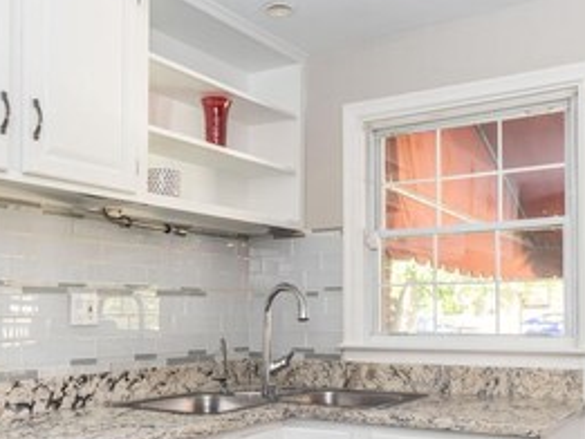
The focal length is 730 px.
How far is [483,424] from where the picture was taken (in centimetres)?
202

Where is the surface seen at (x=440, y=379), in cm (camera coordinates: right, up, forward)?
(57, -62, 277)

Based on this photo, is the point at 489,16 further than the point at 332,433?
Yes

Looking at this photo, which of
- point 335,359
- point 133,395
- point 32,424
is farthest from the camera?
point 335,359

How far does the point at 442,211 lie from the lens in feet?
9.84

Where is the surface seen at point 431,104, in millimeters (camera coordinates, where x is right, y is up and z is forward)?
(548, 445, 2955)

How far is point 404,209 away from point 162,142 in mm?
1052

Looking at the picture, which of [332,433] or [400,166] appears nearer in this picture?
[332,433]

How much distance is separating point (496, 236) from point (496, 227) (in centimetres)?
4

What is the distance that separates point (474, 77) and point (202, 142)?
3.50 feet

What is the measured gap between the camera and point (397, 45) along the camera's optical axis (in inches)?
121

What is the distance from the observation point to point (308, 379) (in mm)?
3062

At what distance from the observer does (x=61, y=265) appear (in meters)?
2.40

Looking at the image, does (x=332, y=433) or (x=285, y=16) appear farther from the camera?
(x=285, y=16)

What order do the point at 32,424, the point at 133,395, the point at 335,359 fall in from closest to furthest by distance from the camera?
the point at 32,424, the point at 133,395, the point at 335,359

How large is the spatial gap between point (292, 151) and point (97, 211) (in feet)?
3.33

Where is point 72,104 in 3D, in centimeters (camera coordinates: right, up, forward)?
(-62, 32, 210)

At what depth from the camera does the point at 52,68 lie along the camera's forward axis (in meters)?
2.06

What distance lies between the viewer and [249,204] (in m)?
3.28

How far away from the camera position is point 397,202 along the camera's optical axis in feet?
10.3

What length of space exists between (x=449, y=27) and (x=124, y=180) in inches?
57.7

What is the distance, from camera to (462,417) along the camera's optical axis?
6.91 feet

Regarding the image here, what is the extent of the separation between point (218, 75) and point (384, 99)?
71 centimetres
